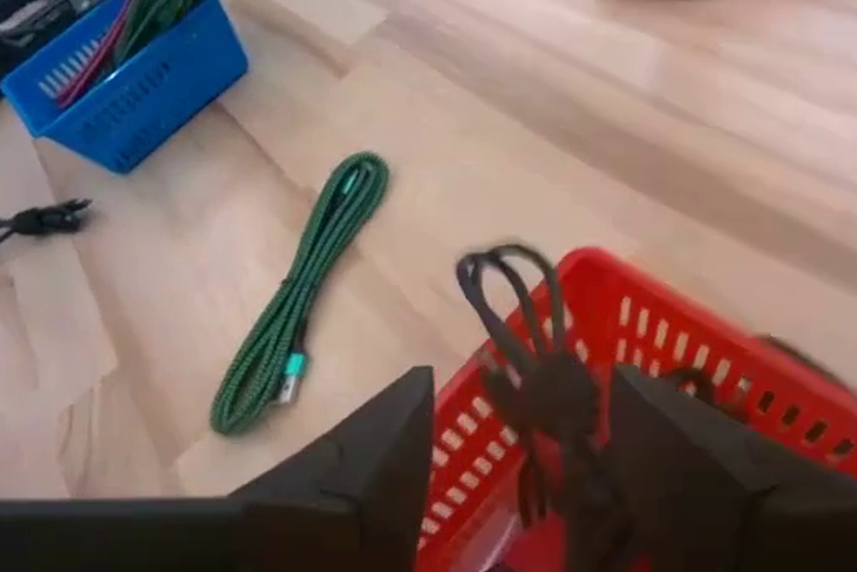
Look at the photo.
If this picture were projected onto a translucent screen, which side would the blue basket located at 174,77 be on for someone watching from behind it: left or right?
Options: right | left
=> right
Splitting the image down the middle and listing items per half, on which half's list, right or left, does the red basket located at 635,325 not appear?
Options: right | left
=> left
Ignoring the half of the frame that the part of the blue basket located at 174,77 is in, which half remains to look at, right or left?
Options: right | left
=> right
